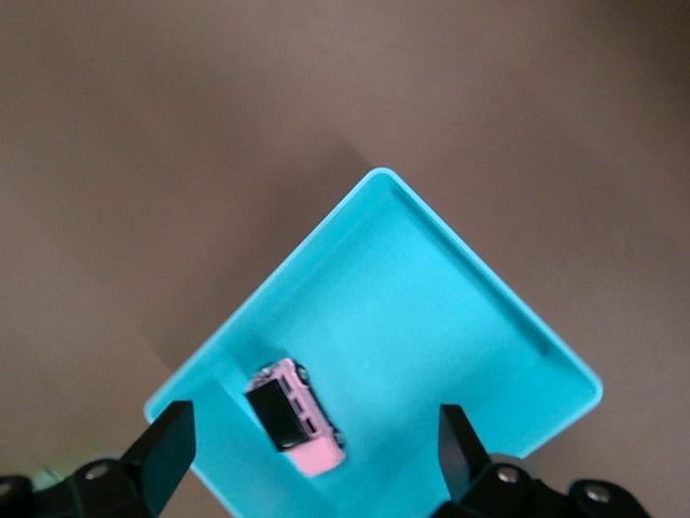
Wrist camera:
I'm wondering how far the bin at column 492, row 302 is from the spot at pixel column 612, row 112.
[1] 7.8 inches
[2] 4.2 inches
[1] 7.8 inches
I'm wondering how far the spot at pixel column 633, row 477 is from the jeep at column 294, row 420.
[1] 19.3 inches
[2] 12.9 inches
[2] 12.9 inches
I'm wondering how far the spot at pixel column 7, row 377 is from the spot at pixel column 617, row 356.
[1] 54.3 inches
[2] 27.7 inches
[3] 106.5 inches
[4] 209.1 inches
[2] 27.7 inches
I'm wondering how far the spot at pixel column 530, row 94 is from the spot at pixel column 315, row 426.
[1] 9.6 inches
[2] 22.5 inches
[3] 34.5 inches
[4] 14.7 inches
[4] 14.7 inches
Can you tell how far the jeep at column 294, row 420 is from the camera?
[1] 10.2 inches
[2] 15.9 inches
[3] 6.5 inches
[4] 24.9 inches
[2] 15.9 inches
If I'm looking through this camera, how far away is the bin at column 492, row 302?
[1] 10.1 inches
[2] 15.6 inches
[2] 15.6 inches
